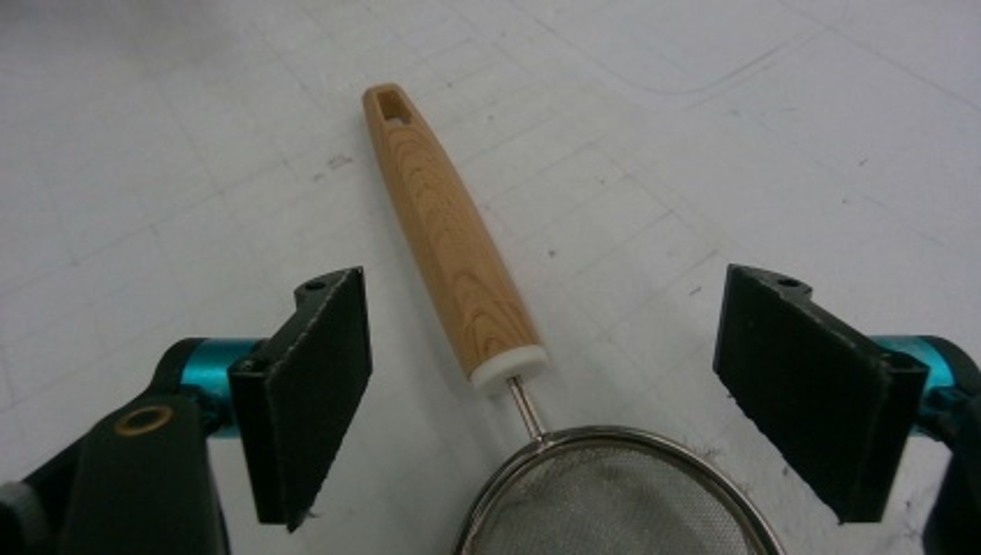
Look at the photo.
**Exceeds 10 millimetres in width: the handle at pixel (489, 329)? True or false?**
true

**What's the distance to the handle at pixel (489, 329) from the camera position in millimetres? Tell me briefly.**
123 millimetres from the camera.

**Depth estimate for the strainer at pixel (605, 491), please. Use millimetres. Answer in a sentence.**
It's roughly 115 millimetres from the lens.

